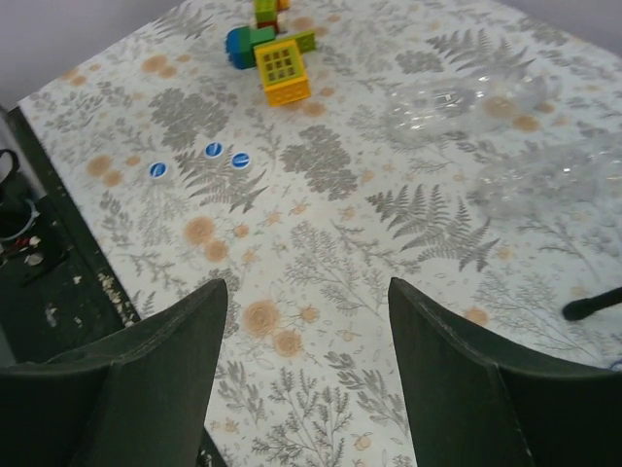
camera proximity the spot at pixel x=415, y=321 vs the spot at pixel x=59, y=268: The spot at pixel x=415, y=321.
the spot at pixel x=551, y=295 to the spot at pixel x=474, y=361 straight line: 38.5 cm.
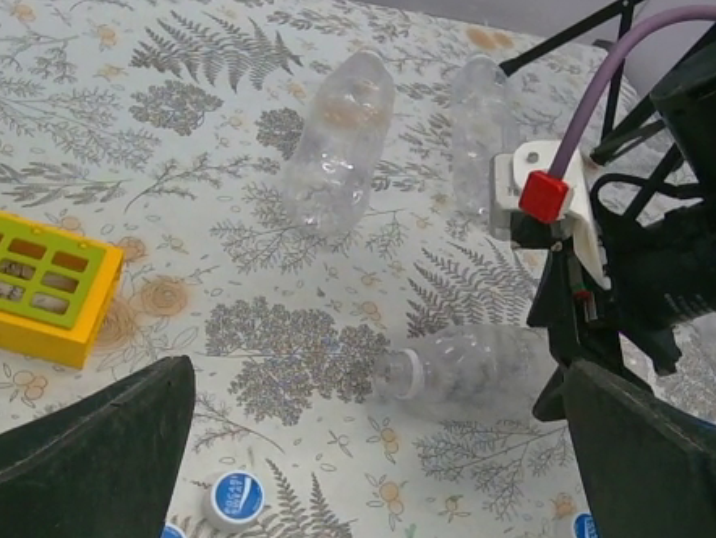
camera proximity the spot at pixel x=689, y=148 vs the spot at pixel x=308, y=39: The spot at pixel x=689, y=148.
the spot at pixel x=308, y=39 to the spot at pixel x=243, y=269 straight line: 28.9 cm.
